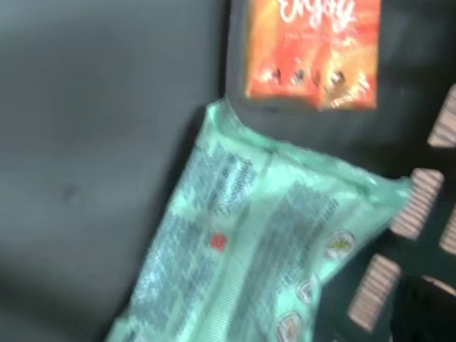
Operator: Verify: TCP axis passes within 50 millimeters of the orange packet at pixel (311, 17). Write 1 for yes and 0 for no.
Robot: 0
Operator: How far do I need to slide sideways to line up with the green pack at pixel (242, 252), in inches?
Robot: 0.9 inches right.
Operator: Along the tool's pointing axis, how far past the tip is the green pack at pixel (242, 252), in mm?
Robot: 38 millimeters.
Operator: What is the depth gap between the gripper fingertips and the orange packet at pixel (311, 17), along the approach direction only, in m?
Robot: 0.072 meters.
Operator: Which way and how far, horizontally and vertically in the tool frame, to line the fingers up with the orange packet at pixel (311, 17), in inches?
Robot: 1.9 inches right / 2.2 inches up.
